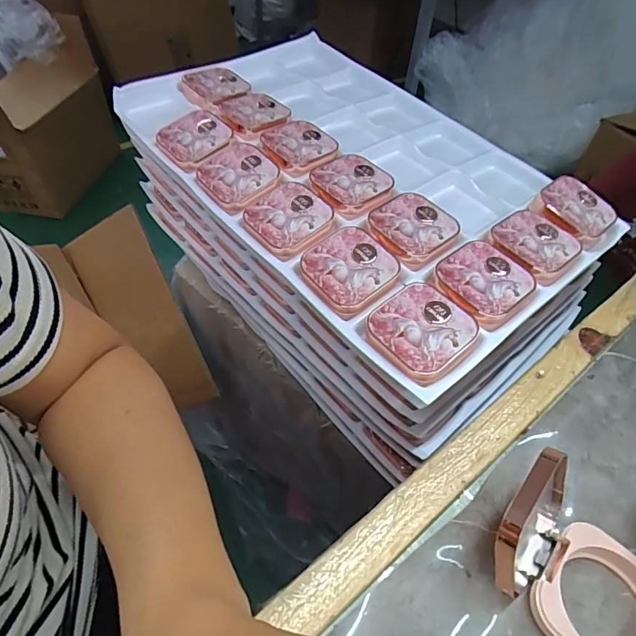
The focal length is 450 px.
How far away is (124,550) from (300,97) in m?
0.63

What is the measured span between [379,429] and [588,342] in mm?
217

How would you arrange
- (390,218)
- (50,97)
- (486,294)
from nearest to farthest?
(486,294)
(390,218)
(50,97)

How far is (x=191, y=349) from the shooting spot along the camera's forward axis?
78.7cm

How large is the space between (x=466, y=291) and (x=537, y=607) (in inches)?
9.23

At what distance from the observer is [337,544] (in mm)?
278

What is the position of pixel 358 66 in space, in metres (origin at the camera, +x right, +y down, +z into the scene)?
(0.062, -0.385, 0.689)

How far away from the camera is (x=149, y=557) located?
18.9 centimetres

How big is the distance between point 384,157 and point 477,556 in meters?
0.45

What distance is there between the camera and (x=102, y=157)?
162.8 centimetres

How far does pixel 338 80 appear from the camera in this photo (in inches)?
26.85

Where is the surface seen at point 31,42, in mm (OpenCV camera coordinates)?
(-907, -873, 1441)

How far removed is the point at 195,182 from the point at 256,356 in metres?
0.26

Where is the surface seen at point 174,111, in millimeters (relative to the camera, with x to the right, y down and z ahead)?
(-195, -282, 617)

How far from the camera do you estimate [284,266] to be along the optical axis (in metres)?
0.43

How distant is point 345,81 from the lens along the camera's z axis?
67.6 cm

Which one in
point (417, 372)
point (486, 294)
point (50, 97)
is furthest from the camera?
point (50, 97)

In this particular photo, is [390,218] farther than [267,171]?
No

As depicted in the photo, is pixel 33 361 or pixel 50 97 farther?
pixel 50 97

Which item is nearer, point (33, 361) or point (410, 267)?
point (33, 361)

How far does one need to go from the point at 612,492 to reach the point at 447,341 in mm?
160

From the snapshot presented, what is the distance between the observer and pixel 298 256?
42.7 centimetres

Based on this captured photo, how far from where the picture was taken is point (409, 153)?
56.1cm
